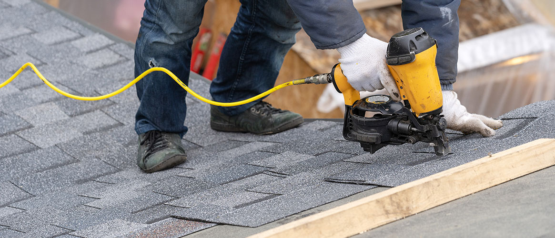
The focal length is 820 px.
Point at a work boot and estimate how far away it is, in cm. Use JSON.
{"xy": [255, 120], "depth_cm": 274.4}
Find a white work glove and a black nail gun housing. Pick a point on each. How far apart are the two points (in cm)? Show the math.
White work glove: pixel (368, 66), depth: about 200.9 cm
Black nail gun housing: pixel (392, 124), depth: about 205.7 cm
Gap in the image plane: about 15.9 cm
Depth gap = 205.7 - 200.9 = 4.8 cm
Distance = sqrt(gap in the image plane^2 + depth gap^2) = sqrt(15.9^2 + 4.8^2) = 16.6 cm
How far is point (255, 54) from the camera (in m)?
2.68
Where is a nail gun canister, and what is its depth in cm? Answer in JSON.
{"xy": [416, 70], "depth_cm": 194.9}
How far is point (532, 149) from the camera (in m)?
1.87
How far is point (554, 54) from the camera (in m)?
3.73
